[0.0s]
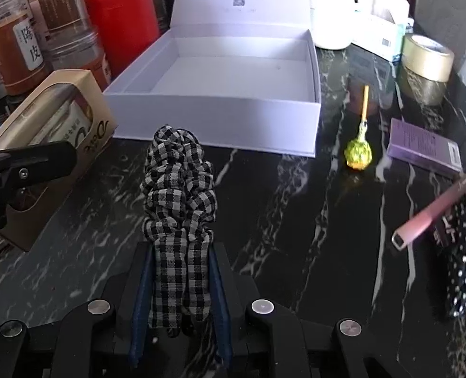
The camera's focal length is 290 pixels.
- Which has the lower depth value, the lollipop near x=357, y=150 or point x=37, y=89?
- point x=37, y=89
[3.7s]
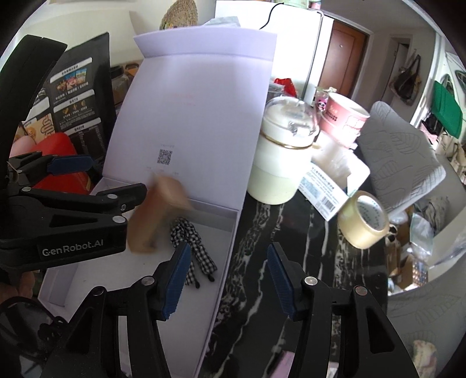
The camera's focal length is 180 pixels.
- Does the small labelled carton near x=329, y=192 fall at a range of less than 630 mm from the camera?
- yes
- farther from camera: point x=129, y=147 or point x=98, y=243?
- point x=129, y=147
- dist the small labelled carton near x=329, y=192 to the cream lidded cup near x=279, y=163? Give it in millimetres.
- ~113 mm
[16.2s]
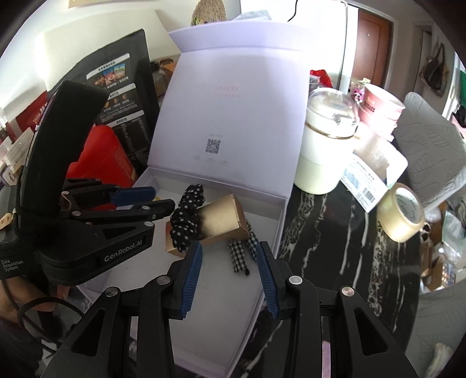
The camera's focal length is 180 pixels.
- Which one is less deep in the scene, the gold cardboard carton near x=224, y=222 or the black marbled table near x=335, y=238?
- the gold cardboard carton
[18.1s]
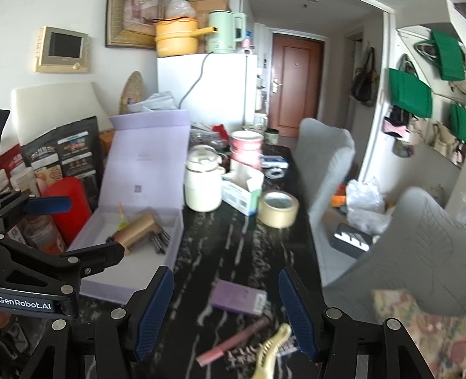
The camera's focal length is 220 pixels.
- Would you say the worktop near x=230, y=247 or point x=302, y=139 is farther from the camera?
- point x=302, y=139
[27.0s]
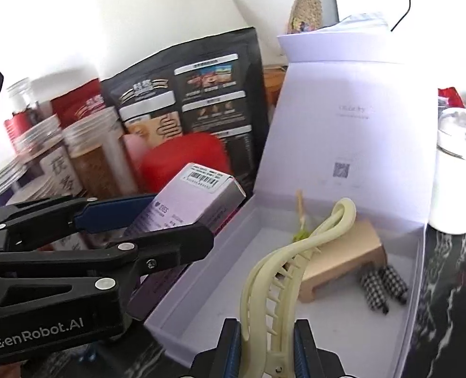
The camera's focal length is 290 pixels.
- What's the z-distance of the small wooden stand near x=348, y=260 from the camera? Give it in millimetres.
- ~253 mm
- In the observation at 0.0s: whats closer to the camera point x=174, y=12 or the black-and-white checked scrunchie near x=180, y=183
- the black-and-white checked scrunchie near x=180, y=183
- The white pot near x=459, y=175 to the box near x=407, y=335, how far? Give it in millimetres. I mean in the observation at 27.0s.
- ~210 mm
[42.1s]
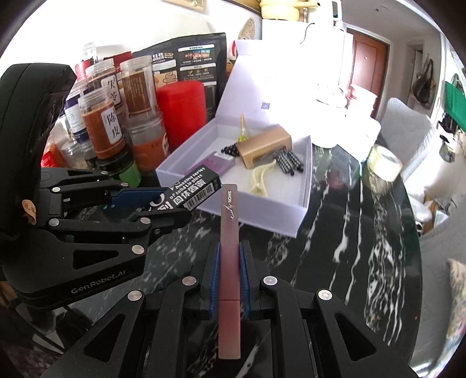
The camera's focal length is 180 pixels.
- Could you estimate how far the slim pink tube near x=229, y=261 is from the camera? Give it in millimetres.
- ~109 mm
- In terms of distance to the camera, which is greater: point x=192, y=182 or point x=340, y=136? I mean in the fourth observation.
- point x=340, y=136
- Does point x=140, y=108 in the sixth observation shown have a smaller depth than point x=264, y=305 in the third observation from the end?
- yes
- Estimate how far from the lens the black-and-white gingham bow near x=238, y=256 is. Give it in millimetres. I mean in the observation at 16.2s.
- ~209 mm
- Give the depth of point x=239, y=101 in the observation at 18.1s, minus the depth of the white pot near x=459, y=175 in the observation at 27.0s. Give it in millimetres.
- 755 mm
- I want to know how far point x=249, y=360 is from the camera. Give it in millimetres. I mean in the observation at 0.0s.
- ~66 mm
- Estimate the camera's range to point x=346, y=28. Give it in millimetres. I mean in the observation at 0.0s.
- ~424 mm
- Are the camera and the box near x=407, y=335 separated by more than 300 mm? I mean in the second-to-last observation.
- no
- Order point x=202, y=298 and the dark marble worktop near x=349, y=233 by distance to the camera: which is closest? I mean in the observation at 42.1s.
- point x=202, y=298
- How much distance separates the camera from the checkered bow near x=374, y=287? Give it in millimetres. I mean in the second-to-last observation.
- ~255 mm
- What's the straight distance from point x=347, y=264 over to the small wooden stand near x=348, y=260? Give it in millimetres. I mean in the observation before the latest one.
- ~6 mm
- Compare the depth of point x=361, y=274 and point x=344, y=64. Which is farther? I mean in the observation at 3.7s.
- point x=344, y=64
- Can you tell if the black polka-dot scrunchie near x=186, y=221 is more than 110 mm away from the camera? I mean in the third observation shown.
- yes
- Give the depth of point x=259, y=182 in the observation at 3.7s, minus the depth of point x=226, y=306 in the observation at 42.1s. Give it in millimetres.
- 167 mm
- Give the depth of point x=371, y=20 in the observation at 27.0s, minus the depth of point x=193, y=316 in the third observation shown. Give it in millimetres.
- 243 mm
